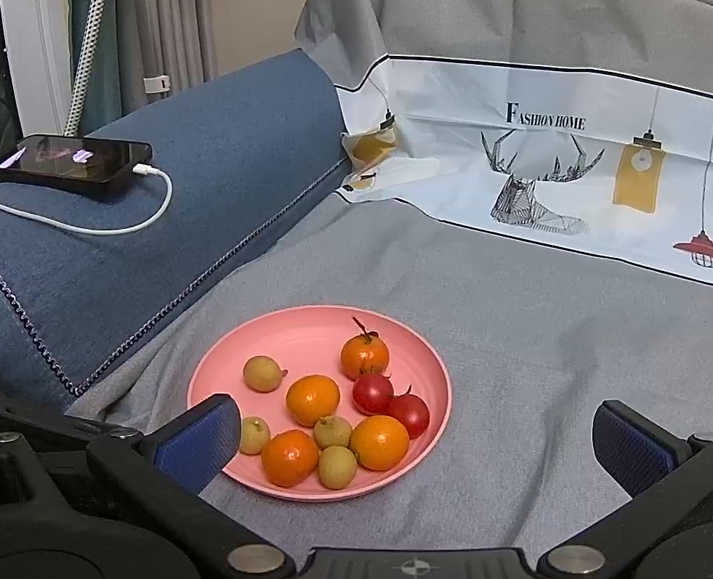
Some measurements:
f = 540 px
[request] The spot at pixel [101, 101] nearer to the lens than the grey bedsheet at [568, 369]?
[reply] No.
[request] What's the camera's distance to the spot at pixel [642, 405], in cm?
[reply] Estimated at 39.0 cm.
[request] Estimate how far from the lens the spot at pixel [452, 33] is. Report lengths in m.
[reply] 0.691 m.
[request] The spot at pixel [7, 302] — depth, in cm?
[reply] Depth: 32.2 cm.
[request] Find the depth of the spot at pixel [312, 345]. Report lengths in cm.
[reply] Approximately 46.5 cm.
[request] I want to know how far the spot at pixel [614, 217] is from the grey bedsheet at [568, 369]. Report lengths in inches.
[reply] Best guess: 11.4 in.
